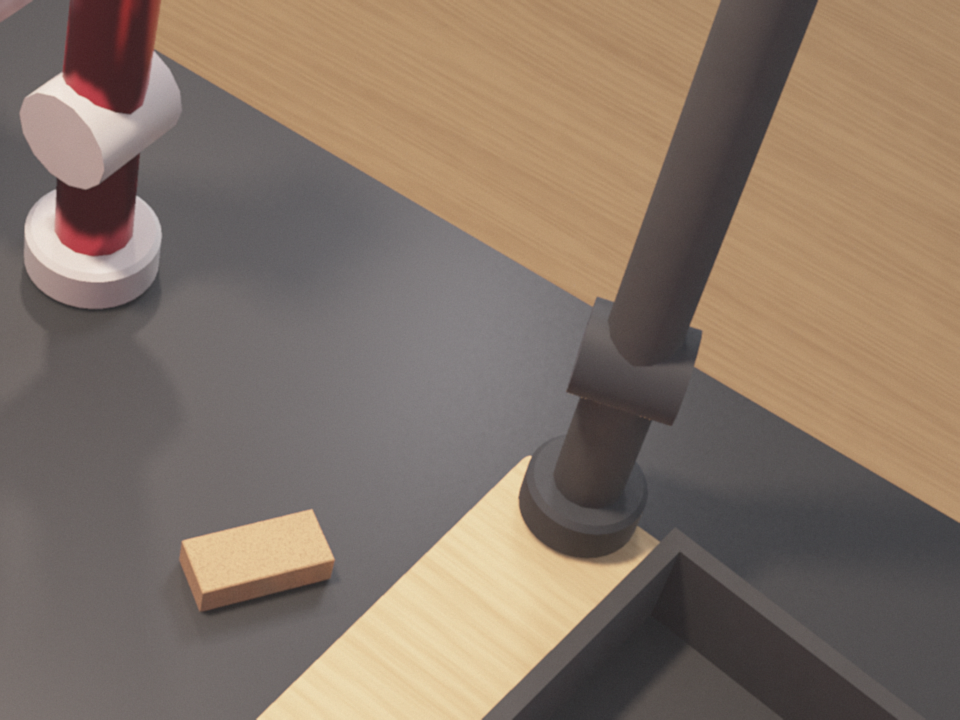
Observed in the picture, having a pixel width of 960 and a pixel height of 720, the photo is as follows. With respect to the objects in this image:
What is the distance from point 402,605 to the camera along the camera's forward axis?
4.255 ft

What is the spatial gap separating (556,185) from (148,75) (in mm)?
1586

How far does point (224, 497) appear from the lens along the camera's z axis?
1.324 metres

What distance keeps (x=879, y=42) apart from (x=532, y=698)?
2177 millimetres

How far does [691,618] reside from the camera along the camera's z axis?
4.258 ft

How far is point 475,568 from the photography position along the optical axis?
1.325 m

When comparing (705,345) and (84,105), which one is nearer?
(84,105)

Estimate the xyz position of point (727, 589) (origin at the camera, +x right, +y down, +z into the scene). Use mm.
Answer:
(149, 138, 1259)

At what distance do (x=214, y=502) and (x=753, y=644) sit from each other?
1.142 ft

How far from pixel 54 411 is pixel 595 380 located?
0.361 m

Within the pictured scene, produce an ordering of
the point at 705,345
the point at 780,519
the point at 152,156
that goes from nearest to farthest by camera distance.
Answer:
the point at 780,519 → the point at 152,156 → the point at 705,345

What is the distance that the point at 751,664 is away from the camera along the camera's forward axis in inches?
50.53

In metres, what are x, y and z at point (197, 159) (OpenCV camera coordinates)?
(-0.204, -0.145, 1.508)

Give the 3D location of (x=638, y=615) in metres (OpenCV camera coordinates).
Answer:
(0.098, 0.158, 1.291)

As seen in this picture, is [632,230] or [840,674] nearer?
[840,674]

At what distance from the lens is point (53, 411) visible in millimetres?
1342

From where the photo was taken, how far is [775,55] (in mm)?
1058

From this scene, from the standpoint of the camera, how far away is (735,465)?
1420mm

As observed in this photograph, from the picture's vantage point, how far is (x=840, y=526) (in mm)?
1403

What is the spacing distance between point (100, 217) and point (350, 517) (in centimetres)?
25.5

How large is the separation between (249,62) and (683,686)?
176.2 centimetres

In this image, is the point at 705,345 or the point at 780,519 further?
the point at 705,345

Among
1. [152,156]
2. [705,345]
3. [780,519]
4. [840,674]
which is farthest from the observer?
[705,345]
